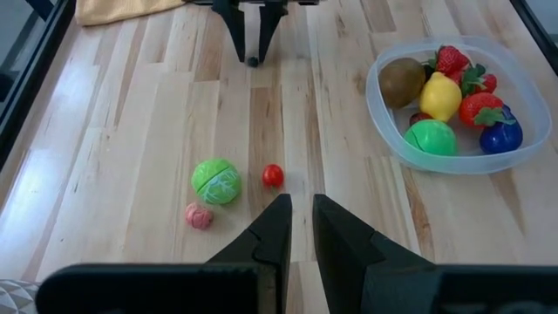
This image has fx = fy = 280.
Input: How much more must the gripper move forward for its fingers to be level with the brown kiwi at (401, 78)? No need to be exact.
Output: 0.23 m
Input: Give the sideways, vertical and forward/back distances from the fingertips to the yellow lemon at (440, 92). No need to be exact.
Output: 0.16 m right, 0.02 m up, 0.22 m forward
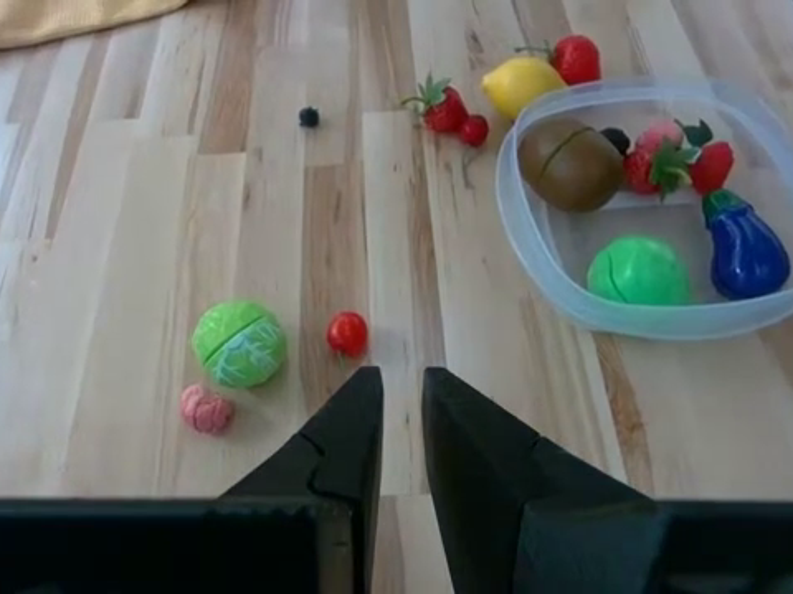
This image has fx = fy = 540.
Input: How much more must the gripper move forward for its fingers to be level with the small red tomato at (346, 335)? No need to be exact.
Output: 0.19 m
Input: Give the sideways, vertical and forward/back distances from the fingertips to the dark berry at (309, 117). No need to be exact.
Output: 0.05 m left, 0.05 m up, 0.32 m forward
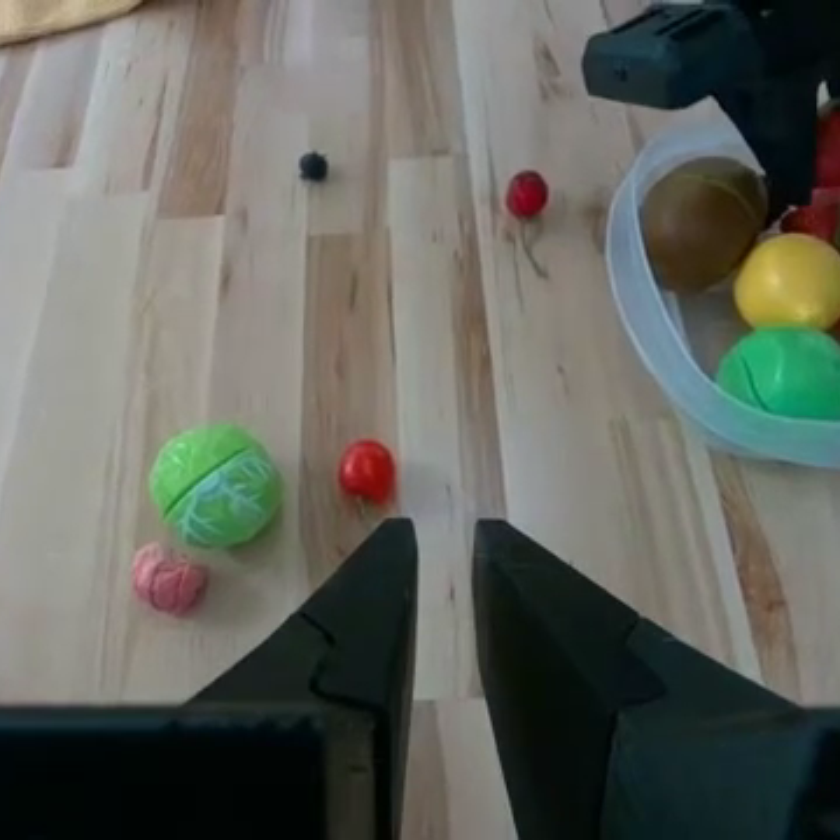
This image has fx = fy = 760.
Input: How much more must the gripper move forward for its fingers to be level with the green leafy ball at (213, 488)? No need to be exact.
Output: 0.16 m
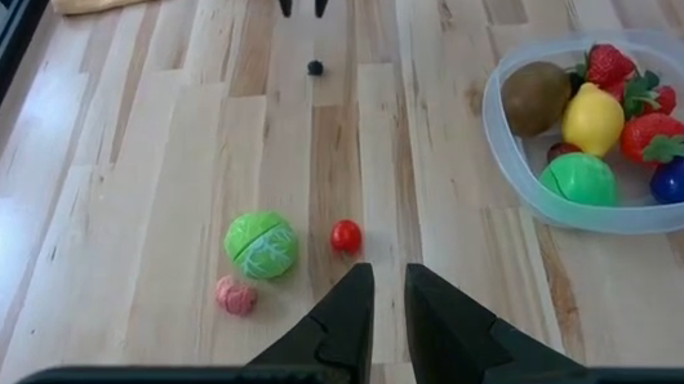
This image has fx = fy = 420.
Input: How much more must the gripper move forward for its fingers to be level with the green cabbage ball at (261, 246)? No need to be exact.
Output: 0.16 m
